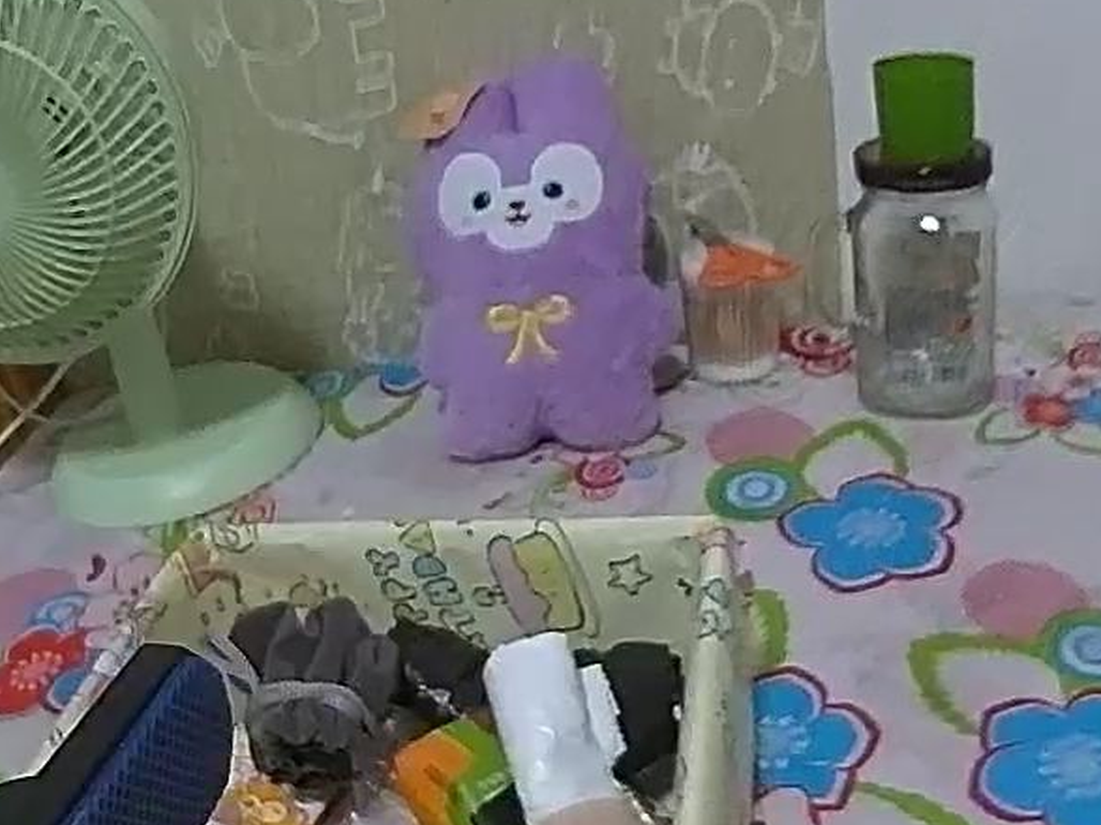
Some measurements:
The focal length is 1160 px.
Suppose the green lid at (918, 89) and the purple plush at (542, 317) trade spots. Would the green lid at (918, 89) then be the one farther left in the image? Yes
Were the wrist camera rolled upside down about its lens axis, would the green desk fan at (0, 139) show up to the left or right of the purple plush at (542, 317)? Right
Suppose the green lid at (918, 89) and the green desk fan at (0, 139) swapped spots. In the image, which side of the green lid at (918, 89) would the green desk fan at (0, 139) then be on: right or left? Right
